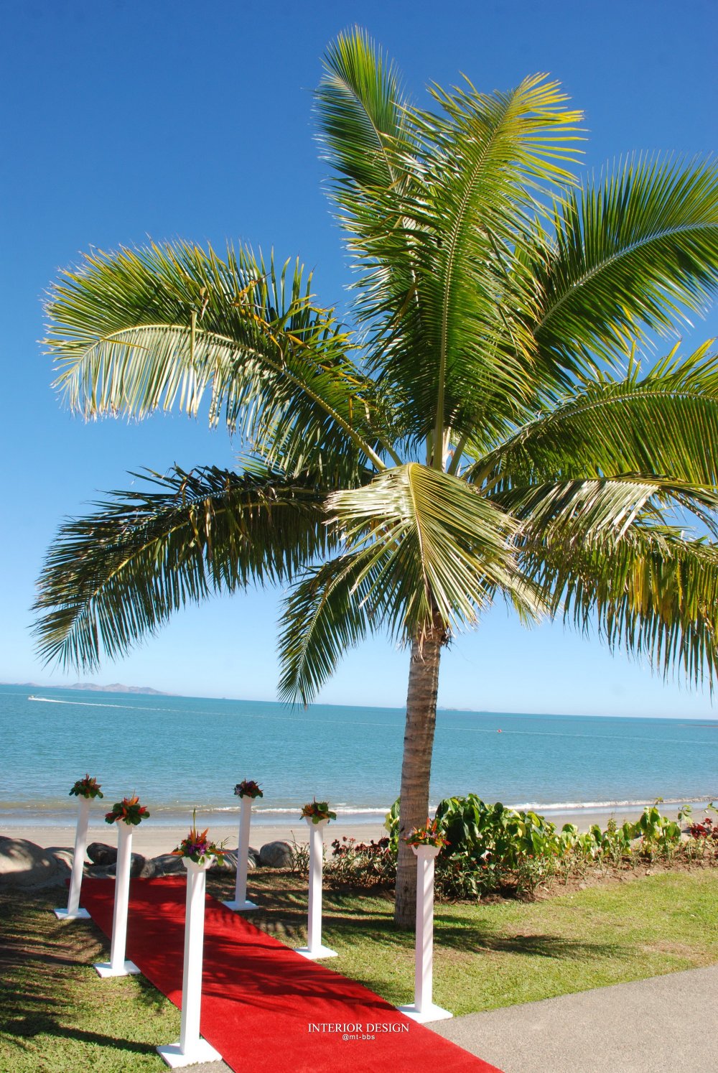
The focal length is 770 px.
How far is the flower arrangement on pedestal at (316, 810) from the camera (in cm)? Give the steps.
Opposite edges: (300, 815), (336, 815)
Real size ~ 30.8 cm
Size in pixels = 336 - 300 = 36 px
Distance from the camera = focal length * real size / size in pixels = 770 * 30.8 / 36 = 658.8 cm
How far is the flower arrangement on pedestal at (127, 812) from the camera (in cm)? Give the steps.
Opposite edges: (105, 815), (150, 815)
Real size ~ 34.9 cm
Size in pixels = 150 - 105 = 45 px
Distance from the camera = focal length * real size / size in pixels = 770 * 34.9 / 45 = 597.2 cm
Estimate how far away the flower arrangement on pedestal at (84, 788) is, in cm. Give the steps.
Opposite edges: (69, 793), (103, 793)
Real size ~ 31.5 cm
Size in pixels = 103 - 69 = 34 px
Distance from the camera = focal length * real size / size in pixels = 770 * 31.5 / 34 = 713.4 cm
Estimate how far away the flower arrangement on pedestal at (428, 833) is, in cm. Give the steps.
Opposite edges: (405, 839), (446, 839)
Real size ~ 29.7 cm
Size in pixels = 446 - 405 = 41 px
Distance from the camera = focal length * real size / size in pixels = 770 * 29.7 / 41 = 557.8 cm
